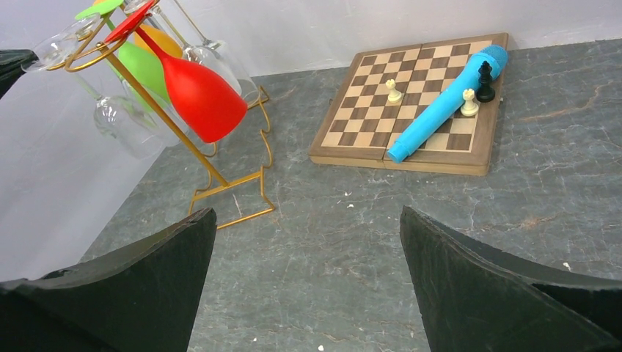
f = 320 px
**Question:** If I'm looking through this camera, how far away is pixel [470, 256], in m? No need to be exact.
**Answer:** Roughly 0.09 m.

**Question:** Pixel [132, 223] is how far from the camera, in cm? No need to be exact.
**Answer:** Its depth is about 72 cm.

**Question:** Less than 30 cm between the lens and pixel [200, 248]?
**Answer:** Yes

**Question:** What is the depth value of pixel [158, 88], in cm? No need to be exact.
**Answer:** Estimated at 55 cm.

